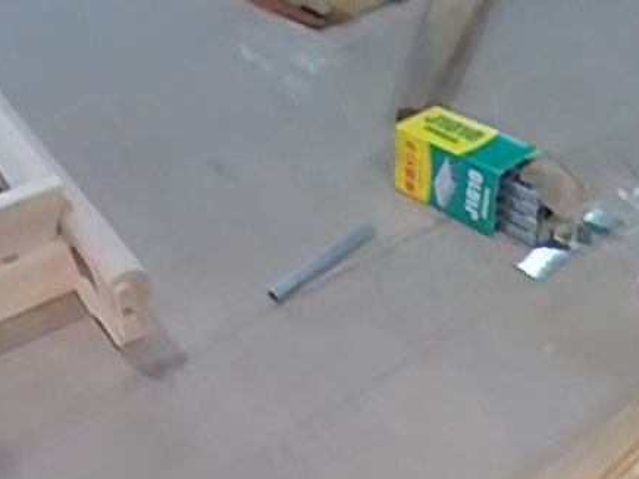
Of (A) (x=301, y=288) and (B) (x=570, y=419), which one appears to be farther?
(A) (x=301, y=288)

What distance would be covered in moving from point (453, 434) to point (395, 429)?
0.122ft

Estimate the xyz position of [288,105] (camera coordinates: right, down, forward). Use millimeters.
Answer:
(-35, -154, 1037)

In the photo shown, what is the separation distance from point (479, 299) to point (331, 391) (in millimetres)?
148

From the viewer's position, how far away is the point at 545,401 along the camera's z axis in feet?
1.92

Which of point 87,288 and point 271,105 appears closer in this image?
point 87,288

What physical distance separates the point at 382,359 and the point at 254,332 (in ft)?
0.34

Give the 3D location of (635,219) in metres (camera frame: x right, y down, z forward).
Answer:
(0.260, -0.016, 0.734)

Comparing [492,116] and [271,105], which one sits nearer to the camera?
[492,116]

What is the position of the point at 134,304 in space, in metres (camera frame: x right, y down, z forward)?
(-0.131, 0.046, 0.643)

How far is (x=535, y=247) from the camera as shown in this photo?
2.351 feet

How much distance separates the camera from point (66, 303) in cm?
70.4

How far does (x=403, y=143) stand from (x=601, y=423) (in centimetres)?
29.8

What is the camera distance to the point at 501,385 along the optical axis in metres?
0.61

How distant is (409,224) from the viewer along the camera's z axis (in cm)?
77.4

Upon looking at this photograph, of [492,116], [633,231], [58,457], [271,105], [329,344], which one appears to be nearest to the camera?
[58,457]

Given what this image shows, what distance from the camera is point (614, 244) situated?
2.329ft

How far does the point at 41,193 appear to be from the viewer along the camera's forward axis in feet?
2.20

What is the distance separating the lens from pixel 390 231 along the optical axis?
2.514 ft

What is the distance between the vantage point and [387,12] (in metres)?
1.09

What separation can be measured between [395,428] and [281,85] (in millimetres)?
536

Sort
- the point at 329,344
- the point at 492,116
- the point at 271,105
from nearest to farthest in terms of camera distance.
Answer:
the point at 329,344 → the point at 492,116 → the point at 271,105

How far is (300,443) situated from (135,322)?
0.16 meters
